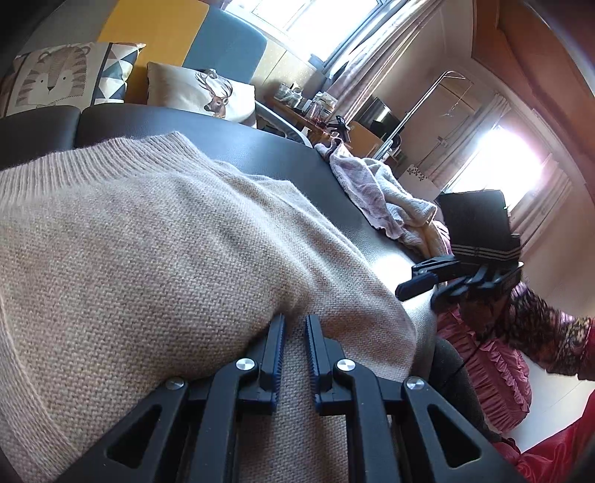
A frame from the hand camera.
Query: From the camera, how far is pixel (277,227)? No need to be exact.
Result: 16 cm.
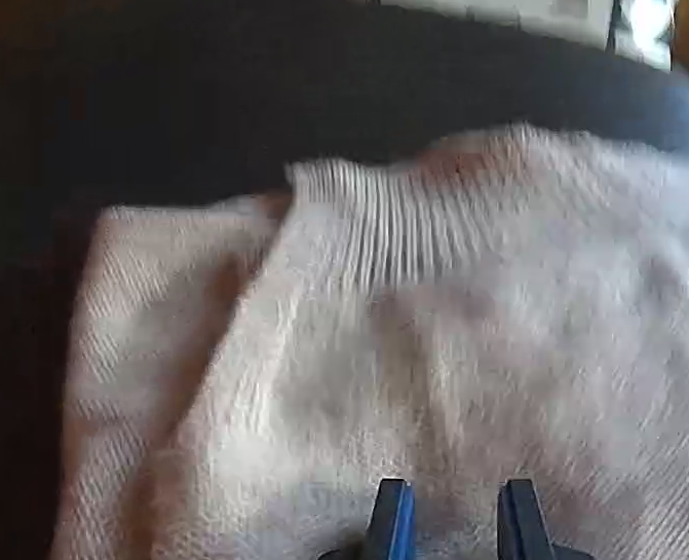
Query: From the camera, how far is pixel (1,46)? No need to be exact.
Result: 39 cm.
